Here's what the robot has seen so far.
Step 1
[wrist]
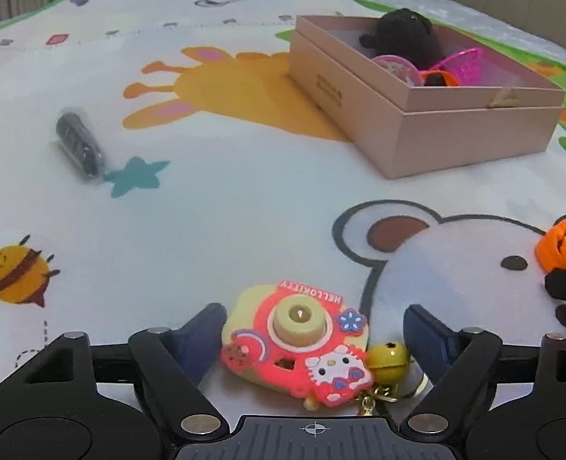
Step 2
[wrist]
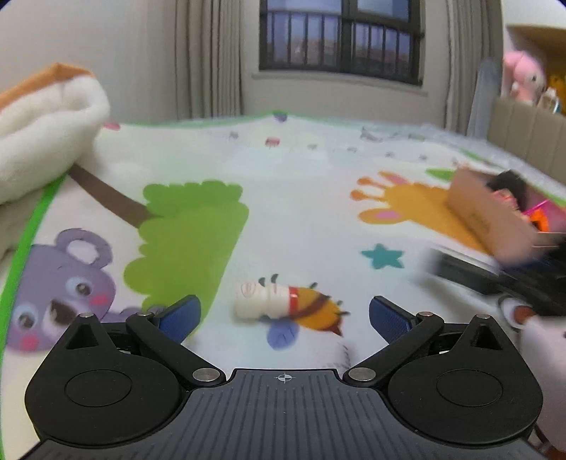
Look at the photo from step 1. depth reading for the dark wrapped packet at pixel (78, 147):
240 millimetres
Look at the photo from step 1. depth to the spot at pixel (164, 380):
75 millimetres
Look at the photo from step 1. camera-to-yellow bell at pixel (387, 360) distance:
124 millimetres
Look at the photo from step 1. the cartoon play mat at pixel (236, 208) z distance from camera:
221 millimetres
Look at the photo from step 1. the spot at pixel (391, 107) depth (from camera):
230 millimetres
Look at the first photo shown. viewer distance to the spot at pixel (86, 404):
63 millimetres
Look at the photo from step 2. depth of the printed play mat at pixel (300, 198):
365 millimetres
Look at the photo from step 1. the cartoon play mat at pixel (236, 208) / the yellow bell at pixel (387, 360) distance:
129 millimetres
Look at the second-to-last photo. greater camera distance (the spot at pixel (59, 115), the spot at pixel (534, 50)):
the spot at pixel (534, 50)
